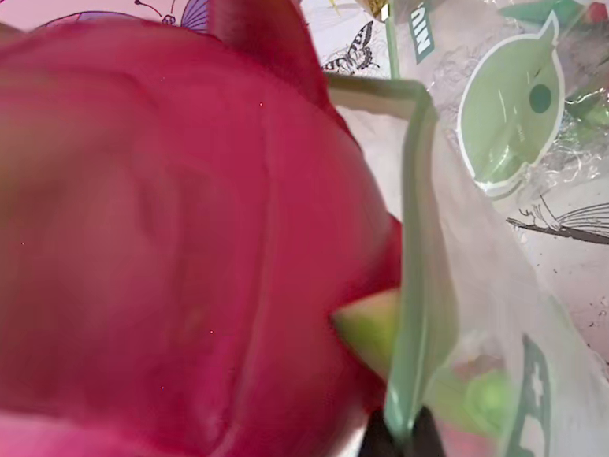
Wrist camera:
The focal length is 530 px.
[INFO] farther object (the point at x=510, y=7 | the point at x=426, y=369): the point at x=510, y=7
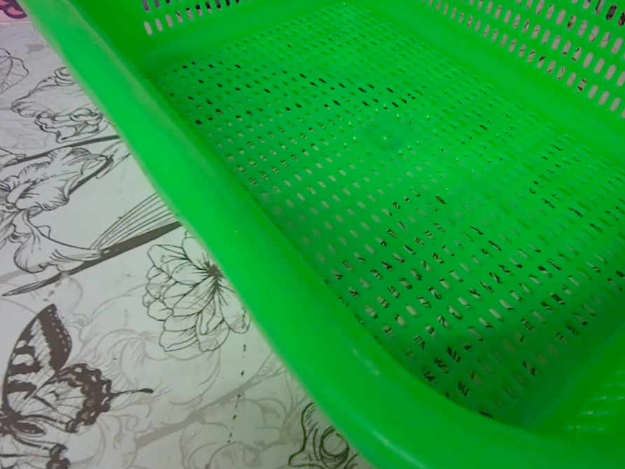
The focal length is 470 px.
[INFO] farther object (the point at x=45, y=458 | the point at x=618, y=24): the point at x=618, y=24
